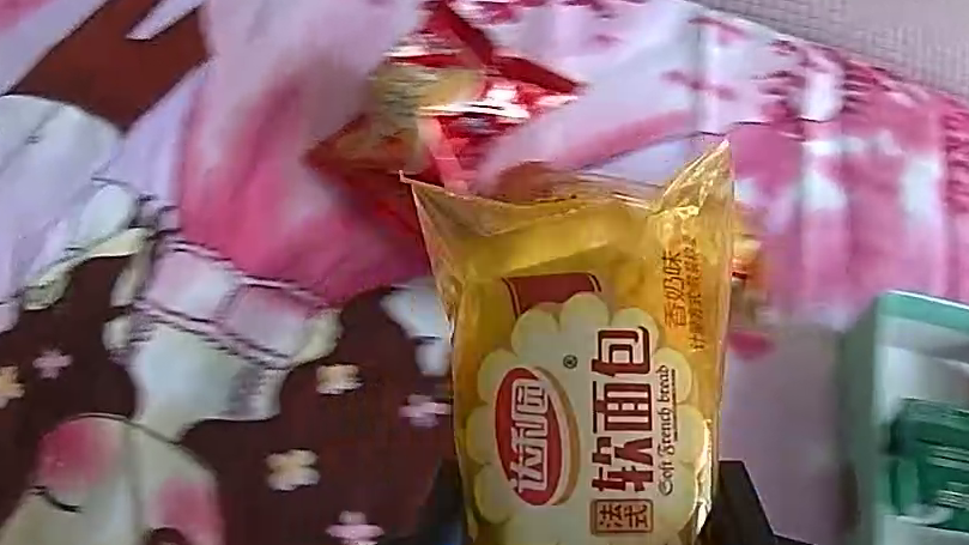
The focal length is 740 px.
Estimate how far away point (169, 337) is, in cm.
20.9
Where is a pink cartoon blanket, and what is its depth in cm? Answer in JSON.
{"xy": [32, 359], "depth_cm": 19.2}
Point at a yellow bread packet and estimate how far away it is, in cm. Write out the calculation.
Position in the image: (585, 306)
Edge pixels: (461, 463), (715, 443)
Size in the image = √((715 - 461)² + (463 - 443)²) = 255 px
True size ≈ 3.7 cm
Depth = focal length × true size / size in the image = 740 × 3.7 / 255 = 10.7 cm
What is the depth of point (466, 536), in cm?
10.2
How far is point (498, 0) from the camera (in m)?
0.319
